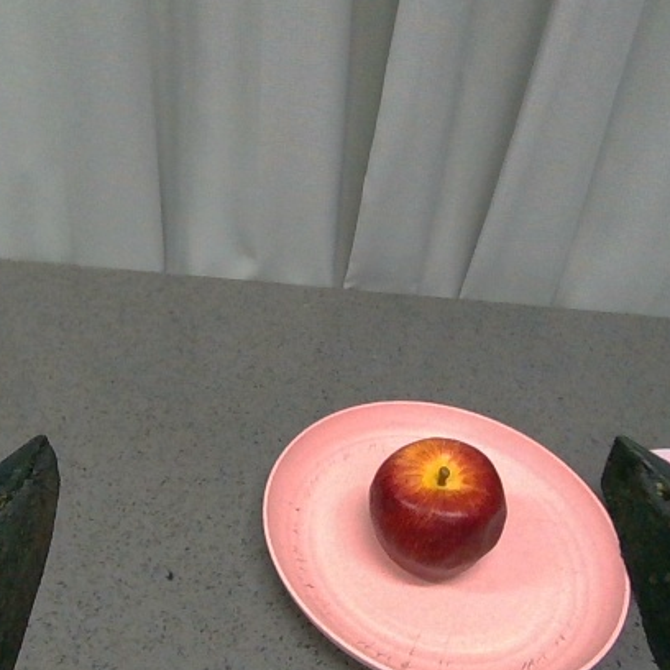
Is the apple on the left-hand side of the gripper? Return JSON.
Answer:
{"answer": false}
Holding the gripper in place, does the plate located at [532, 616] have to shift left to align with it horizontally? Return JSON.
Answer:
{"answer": true}
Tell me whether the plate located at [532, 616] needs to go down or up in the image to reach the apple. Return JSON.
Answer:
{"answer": "up"}
